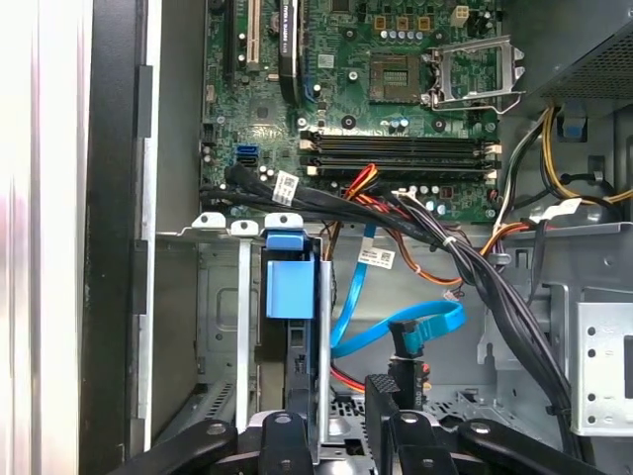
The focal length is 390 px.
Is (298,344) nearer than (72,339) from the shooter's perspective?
Yes

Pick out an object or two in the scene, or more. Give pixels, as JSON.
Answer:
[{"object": "thin light-blue flat cable", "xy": [374, 339]}]

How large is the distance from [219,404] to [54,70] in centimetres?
31.8

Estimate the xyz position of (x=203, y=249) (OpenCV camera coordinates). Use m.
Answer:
(-0.094, 0.007, 0.334)

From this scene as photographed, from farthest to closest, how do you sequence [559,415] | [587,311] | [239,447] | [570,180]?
[570,180] → [559,415] → [587,311] → [239,447]

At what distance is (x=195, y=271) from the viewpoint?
1.065ft

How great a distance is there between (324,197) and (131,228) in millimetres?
120

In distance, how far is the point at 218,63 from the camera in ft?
1.072

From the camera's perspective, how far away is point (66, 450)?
336mm

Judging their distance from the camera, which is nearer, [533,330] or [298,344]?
[298,344]

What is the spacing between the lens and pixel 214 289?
0.334m

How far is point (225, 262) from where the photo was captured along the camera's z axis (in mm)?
334

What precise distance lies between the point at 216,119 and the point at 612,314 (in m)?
0.295

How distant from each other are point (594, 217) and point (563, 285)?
136 millimetres

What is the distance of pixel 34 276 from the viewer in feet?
1.108

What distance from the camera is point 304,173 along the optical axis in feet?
1.064

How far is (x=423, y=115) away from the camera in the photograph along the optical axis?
328 millimetres

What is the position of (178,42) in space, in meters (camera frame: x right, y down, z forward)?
(-0.089, -0.132, 0.257)
